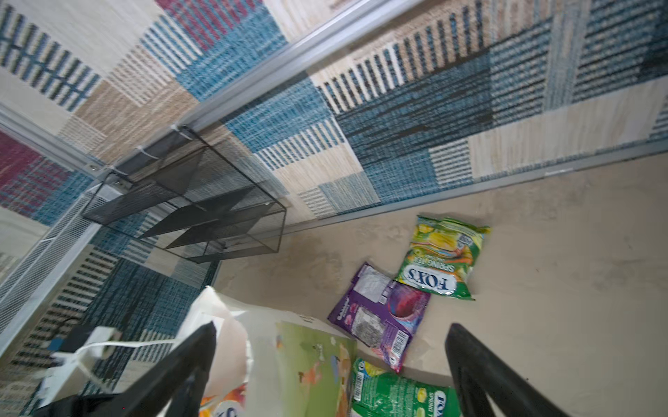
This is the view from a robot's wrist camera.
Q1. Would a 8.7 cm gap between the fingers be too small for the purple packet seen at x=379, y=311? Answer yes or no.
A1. yes

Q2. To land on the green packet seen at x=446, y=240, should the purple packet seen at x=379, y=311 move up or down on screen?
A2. up

